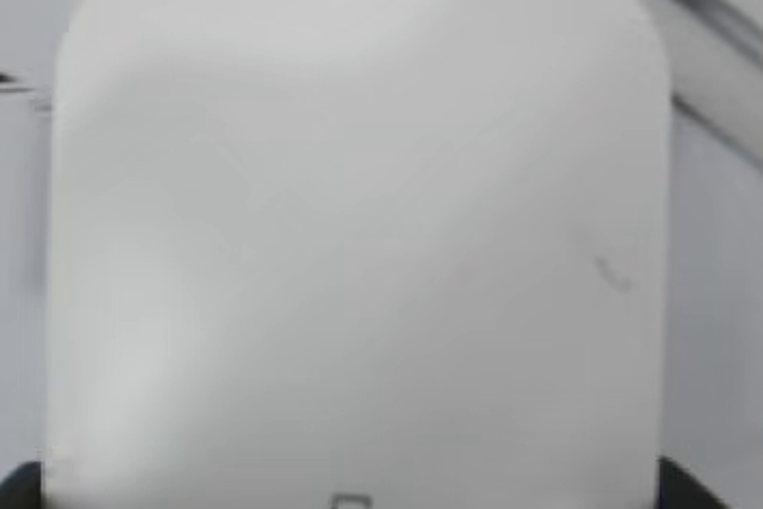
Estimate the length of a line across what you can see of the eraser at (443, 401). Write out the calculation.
True size ~ 5.9 cm
Opposite edges: (48, 396), (658, 405)
Size in the image = sqrt((658 - 48)**2 + (405 - 396)**2) = 610 px
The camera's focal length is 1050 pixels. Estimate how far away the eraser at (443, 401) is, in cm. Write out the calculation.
Depth = focal length * true size / size in the image = 1050 * 5.9 / 610 = 10.2 cm
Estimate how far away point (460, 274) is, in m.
0.10
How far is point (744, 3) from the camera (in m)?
0.14
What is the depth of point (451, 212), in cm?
10.1
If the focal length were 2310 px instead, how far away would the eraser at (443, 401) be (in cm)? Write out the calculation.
Depth = focal length * true size / size in the image = 2310 * 5.9 / 610 = 22.3 cm
